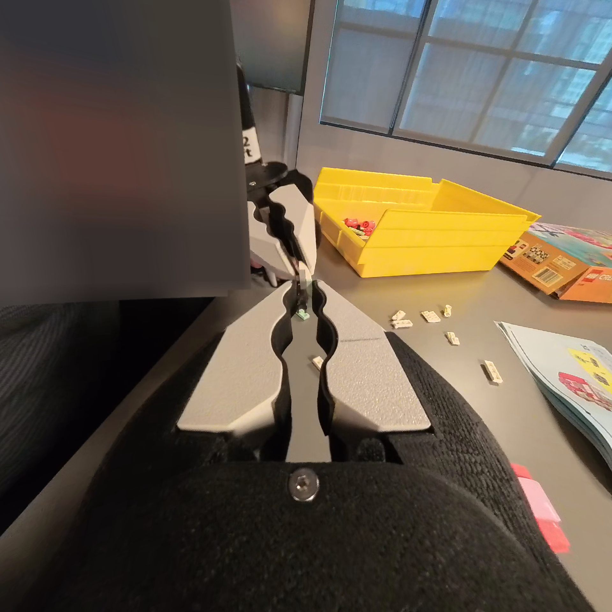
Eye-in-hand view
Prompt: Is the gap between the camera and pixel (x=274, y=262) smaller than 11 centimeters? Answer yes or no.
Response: no

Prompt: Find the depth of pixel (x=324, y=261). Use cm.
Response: 39.2

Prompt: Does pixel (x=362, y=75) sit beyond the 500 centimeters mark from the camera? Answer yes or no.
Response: no

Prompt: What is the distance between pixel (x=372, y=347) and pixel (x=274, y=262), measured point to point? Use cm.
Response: 9.1

